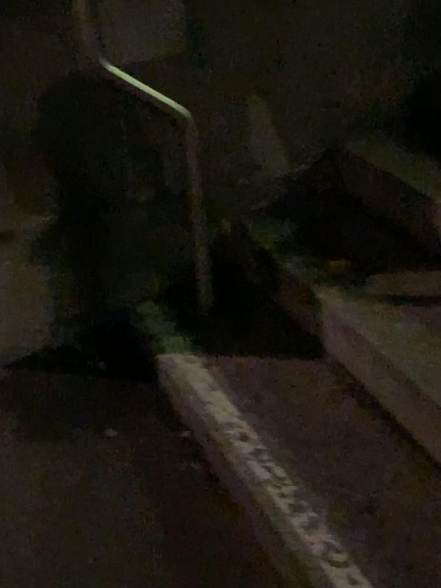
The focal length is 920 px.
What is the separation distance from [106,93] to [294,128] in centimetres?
54

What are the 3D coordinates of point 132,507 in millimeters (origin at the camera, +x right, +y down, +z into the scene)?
(-175, 427, 1905)

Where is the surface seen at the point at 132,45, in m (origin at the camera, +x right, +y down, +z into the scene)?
(-0.20, -0.57, 2.11)

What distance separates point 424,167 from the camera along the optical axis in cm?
221

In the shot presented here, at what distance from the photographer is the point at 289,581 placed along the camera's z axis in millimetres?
1690

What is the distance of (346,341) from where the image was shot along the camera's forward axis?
1968 mm

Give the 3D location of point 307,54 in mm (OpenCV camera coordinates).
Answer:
(220, -608, 2303)

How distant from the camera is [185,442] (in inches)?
80.6

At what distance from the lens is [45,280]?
2.29m

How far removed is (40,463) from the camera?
79.9 inches

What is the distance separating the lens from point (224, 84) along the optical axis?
7.40 ft

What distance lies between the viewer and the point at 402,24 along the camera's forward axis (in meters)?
2.41

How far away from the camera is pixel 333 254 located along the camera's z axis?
7.37 ft

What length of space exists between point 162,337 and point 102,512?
19.5 inches
